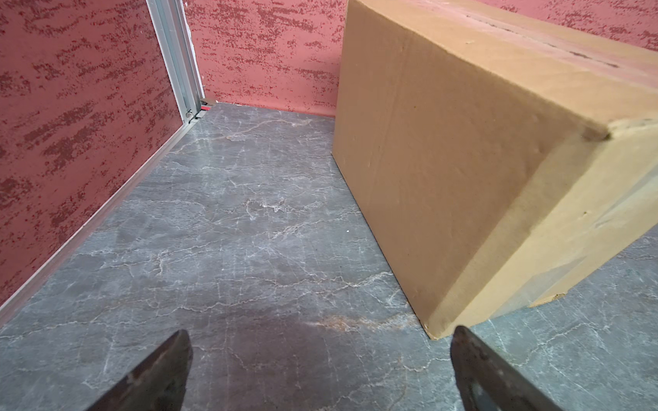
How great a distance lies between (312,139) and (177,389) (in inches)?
12.43

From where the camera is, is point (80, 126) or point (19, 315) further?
point (80, 126)

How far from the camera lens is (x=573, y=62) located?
12.7cm

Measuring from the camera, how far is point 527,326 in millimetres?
212

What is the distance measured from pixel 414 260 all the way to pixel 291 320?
101mm

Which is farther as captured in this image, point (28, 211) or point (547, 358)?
point (28, 211)

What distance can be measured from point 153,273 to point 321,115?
1.102 feet

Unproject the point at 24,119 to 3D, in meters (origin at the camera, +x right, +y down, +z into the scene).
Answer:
(-0.275, -0.073, 0.223)

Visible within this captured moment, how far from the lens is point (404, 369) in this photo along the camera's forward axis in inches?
7.24

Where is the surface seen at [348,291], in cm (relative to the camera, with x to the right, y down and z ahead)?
(1.6, 6.6, 21.8)

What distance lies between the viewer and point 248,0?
1.153 ft

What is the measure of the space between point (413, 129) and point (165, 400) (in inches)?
6.74

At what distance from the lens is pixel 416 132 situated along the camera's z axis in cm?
16.7

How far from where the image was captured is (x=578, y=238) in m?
0.138

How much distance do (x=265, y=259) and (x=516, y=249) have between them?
0.180 metres

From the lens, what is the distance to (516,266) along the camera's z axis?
0.457 feet

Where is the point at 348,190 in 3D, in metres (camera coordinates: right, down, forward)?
(0.021, -0.017, 0.300)

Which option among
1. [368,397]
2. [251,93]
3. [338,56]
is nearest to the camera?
[368,397]

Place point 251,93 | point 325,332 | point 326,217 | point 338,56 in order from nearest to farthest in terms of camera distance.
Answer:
point 325,332 < point 326,217 < point 338,56 < point 251,93

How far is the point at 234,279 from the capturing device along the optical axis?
0.216m

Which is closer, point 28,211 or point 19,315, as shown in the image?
point 19,315

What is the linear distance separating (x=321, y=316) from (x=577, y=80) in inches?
7.56

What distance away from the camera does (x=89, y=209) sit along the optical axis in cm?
30.2
